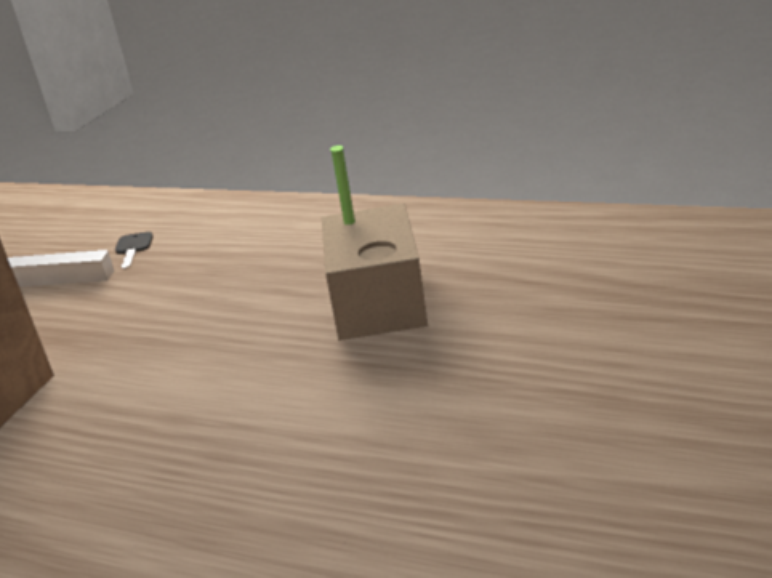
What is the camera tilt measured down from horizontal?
Roughly 31°.
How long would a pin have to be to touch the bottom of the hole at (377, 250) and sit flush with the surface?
Roughly 4 millimetres.
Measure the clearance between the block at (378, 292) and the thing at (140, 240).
Roughly 166 millimetres.
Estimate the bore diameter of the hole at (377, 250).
Roughly 24 millimetres.
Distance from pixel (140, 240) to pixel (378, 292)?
Roughly 254 millimetres.
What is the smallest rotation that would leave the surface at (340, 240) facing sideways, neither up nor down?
Roughly 90°.
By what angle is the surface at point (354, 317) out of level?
Roughly 90°.
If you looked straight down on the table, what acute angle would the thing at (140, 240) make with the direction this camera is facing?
Roughly 0°.
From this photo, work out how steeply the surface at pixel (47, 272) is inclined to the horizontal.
Roughly 89°.
